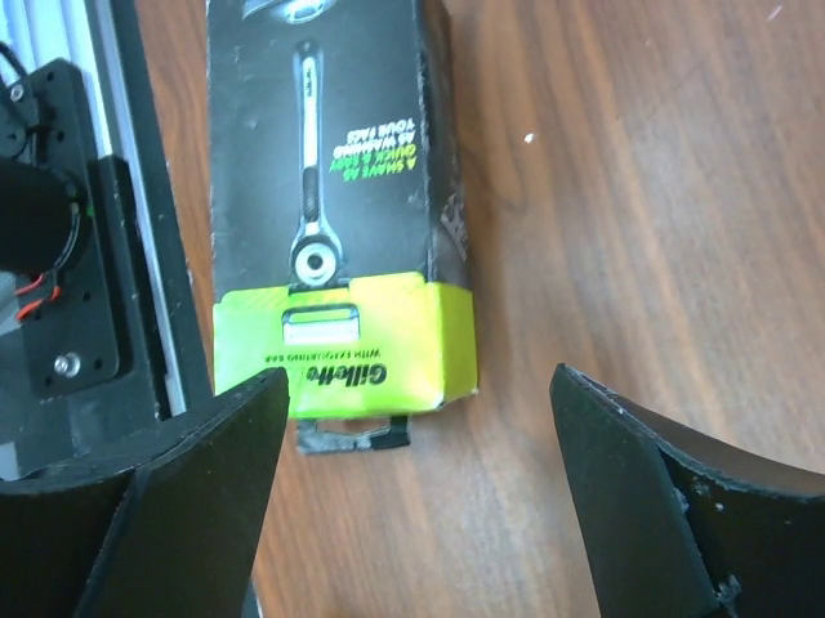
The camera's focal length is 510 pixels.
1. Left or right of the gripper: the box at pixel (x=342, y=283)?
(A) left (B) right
(A) left
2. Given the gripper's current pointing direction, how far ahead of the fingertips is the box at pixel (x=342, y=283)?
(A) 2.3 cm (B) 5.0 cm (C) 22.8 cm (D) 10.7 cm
(B) 5.0 cm
